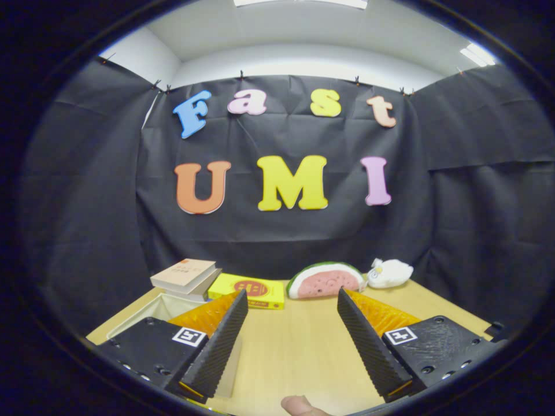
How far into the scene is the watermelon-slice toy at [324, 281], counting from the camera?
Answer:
about 61.1 centimetres
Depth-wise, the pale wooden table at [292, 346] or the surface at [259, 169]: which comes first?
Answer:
the pale wooden table at [292, 346]
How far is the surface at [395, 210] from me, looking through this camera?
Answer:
about 91.5 centimetres
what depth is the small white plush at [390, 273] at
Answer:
about 59.0 centimetres
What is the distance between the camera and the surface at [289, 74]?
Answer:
about 95.3 centimetres
